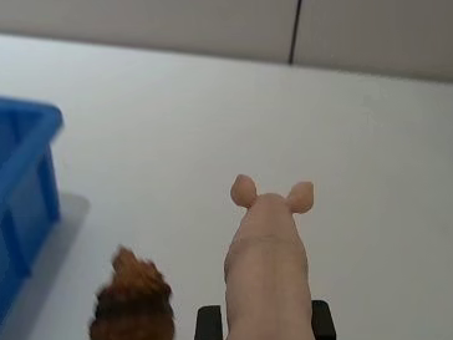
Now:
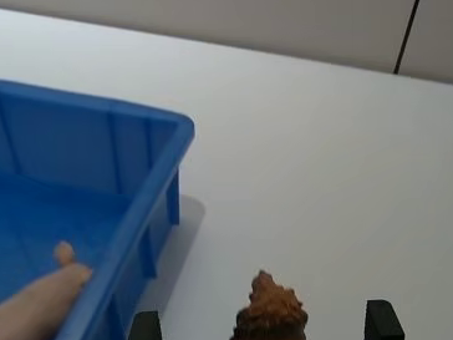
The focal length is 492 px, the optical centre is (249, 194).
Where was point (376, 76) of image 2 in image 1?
[267, 67]
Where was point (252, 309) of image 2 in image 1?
[111, 286]
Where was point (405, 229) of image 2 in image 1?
hidden
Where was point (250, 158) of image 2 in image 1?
[139, 152]
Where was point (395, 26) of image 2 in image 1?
[282, 18]
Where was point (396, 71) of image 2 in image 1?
[290, 61]
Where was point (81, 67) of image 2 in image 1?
out of view
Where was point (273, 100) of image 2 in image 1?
[165, 95]
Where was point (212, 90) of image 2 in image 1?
[101, 89]
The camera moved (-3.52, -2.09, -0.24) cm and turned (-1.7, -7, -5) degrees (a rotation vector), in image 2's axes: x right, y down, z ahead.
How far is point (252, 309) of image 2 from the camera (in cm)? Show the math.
Same point in image 1: (111, 286)
Lens distortion: small
Without the rotation = (111, 286) rotated by (1.7, 7, 5) degrees = (168, 259)
Parallax in x = 168 - 252 = -84 px
Pixels from centre = 168 - 249 = -81 px
Depth = (focal length × move right - pixels from centre × move ahead) / parallax = (492 × (-3.52) - (-81) × (-0.24)) / (-84) = (-1731.84 - 19.44) / (-84) = -1751.28 / (-84) = 20.8 cm
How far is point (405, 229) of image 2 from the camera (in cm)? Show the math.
Same point in image 1: hidden, so can't triangulate
Estimated depth ≈ 34.4 cm
